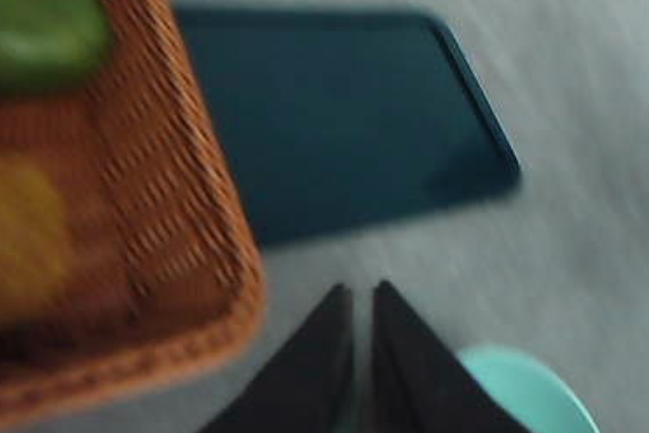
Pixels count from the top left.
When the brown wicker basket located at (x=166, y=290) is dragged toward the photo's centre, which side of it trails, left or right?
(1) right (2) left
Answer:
2
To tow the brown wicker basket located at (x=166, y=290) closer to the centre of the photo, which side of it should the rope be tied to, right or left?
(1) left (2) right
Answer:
2
